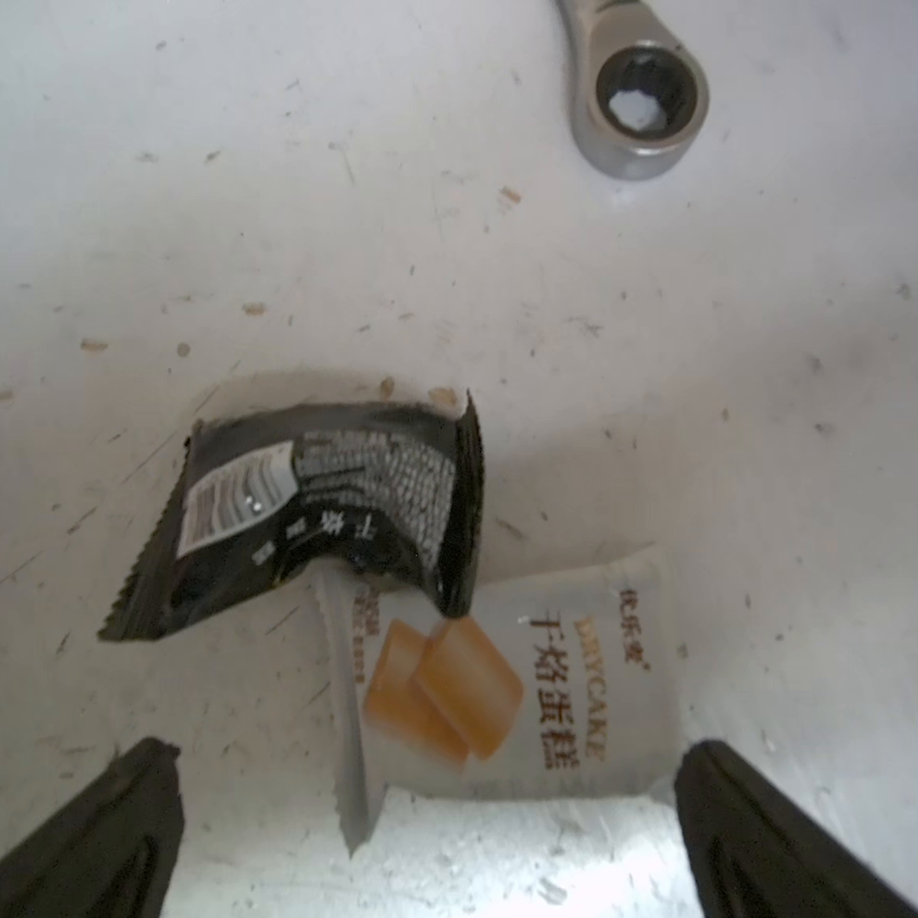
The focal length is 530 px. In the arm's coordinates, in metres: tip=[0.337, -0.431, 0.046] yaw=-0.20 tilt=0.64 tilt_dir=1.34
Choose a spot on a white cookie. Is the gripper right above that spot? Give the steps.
White cookie: pixel (521, 691)
Spot straight below the gripper: (431, 740)
Gap right in the picture ≈ 0.019 m
Gap up in the picture ≈ 0.008 m
Picture right, in the arm's axes = (cos(yaw), sin(yaw)) = (cos(-0.20), sin(-0.20)) = (0.980, -0.199)
Picture up, in the arm's axes = (-sin(yaw), cos(yaw)) = (0.199, 0.980)
Move = gap right * picture right + gap up * picture up = 0.019 * (0.980, -0.199) + 0.008 * (0.199, 0.980) = (0.020, 0.004) m
Target = tip + move = (0.337, -0.431) + (0.020, 0.004) = (0.357, -0.427) m
Distance to move = sqrt(0.020^2 + 0.004^2) = 0.02040 m
Lined up (within 0.02 m)? 0.02040 >= 0.02, so no
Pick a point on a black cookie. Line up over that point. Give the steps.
Black cookie: pixel (309, 530)
Spot straight below the gripper: (431, 740)
Gap right in the picture ≈ -0.025 m
Gap up in the picture ≈ 0.040 m
Picture right, in the arm's axes = (cos(yaw), sin(yaw)) = (cos(-0.20), sin(-0.20)) = (0.980, -0.199)
Picture up, in the arm's axes = (-sin(yaw), cos(yaw)) = (0.199, 0.980)
Move = gap right * picture right + gap up * picture up = -0.025 * (0.980, -0.199) + 0.040 * (0.199, 0.980) = (-0.017, 0.044) m
Target = tip + move = (0.337, -0.431) + (-0.017, 0.044) = (0.320, -0.387) m
Distance to move = sqrt((-0.017)^2 + 0.044^2) = 0.047 m
Lined up already (within 0.02 m)? 0.047 >= 0.02, so no
